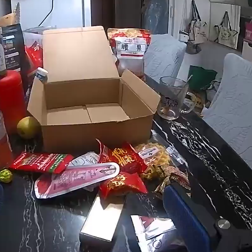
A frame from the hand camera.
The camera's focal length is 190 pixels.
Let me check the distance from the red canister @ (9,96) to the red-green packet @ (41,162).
18.6 centimeters
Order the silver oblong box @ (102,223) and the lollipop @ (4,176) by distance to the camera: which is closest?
The silver oblong box
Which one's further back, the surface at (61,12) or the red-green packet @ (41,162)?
The surface at (61,12)
